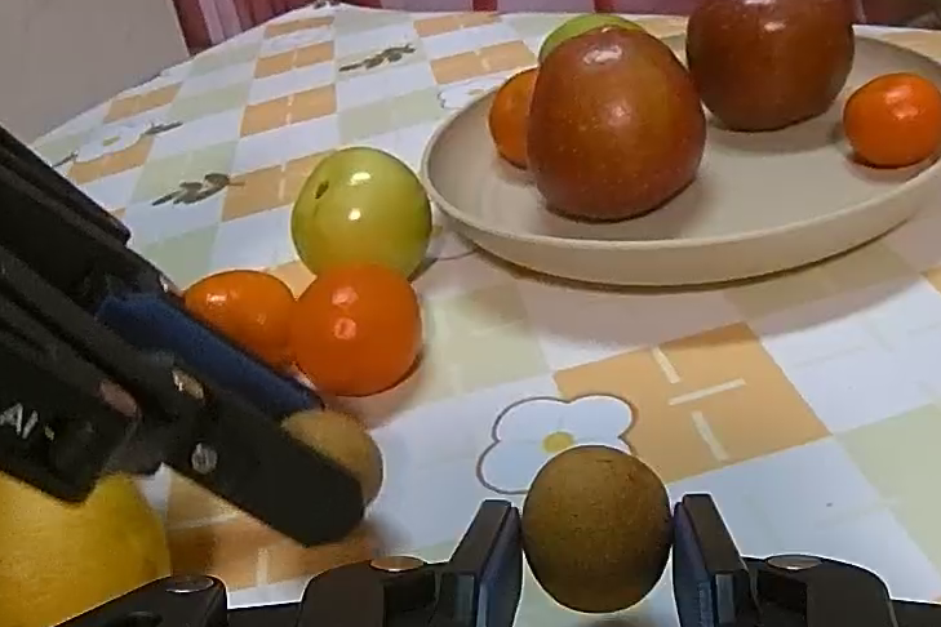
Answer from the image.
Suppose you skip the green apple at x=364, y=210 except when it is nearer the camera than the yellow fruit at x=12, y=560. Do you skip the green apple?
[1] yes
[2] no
[1]

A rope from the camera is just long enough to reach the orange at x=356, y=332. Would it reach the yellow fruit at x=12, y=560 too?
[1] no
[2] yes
[2]

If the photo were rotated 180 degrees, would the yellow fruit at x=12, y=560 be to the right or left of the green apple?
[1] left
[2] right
[2]

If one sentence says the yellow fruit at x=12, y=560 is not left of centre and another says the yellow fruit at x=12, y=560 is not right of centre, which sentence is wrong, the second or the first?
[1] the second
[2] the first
[2]

